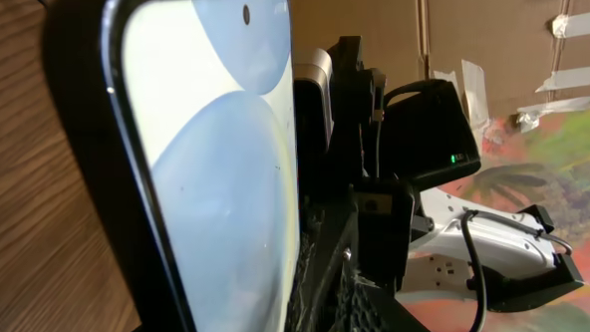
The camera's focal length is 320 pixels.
(1) Determine the distance from the spot at x=201, y=98 to the green light at x=453, y=159. Use m. Leave out the unit.
Solution: 0.189
(2) What's the range from the camera to the green light at x=453, y=159 in m? Leave out the unit.
Solution: 0.200
(3) How far is the spot at x=247, y=149 from the spot at x=410, y=273 in m? Leave out the unit.
Solution: 0.439
(4) how much further back is the spot at x=587, y=34 compared to the spot at x=352, y=76
Use m. Leave out the unit.
Solution: 0.642
(5) How far is the spot at x=549, y=152 from where the picture was taken in m? Leave out the unit.
Solution: 0.961
(6) depth from camera for the spot at x=247, y=149
Use m. Leave out the unit.
Solution: 0.066
